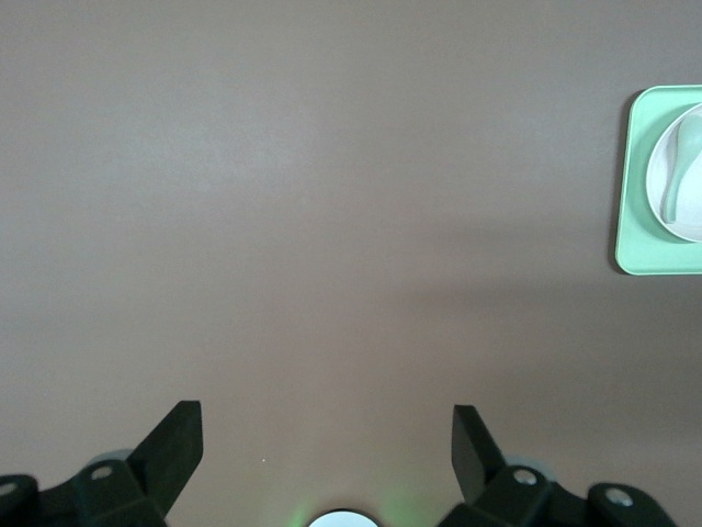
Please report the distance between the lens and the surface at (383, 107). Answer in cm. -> 59.6 centimetres
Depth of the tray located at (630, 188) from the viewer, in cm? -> 60.9 centimetres
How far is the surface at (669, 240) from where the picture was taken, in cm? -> 62.3 centimetres
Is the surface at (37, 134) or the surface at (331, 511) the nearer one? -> the surface at (37, 134)
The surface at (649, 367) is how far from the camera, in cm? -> 66.4 centimetres
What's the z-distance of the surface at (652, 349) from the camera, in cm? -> 65.8 centimetres
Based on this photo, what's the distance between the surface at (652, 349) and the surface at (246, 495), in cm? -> 69.8 centimetres
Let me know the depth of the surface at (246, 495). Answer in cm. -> 71.2 centimetres
